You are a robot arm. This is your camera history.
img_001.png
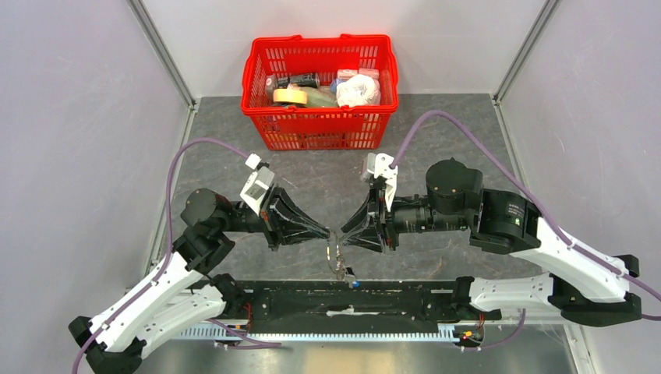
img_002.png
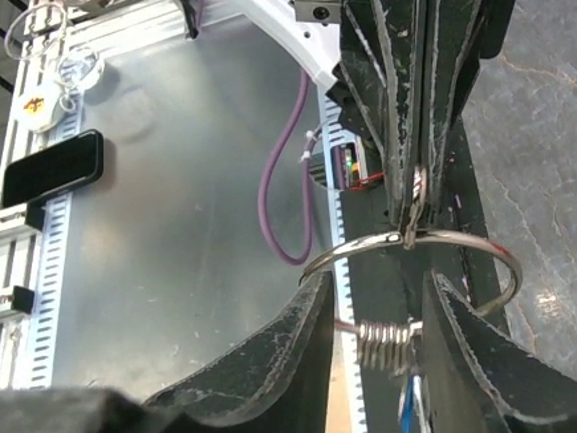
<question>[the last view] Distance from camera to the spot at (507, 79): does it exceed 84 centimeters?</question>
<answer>No.</answer>
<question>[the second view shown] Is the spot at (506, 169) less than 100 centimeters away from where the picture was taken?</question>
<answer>Yes.</answer>
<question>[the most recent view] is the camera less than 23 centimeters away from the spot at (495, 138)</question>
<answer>No.</answer>
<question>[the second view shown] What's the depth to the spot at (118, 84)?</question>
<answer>82.8 centimeters.</answer>
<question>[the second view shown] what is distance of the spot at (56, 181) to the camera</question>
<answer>77.9 centimeters.</answer>
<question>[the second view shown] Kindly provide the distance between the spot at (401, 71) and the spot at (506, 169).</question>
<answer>43.7 centimeters.</answer>
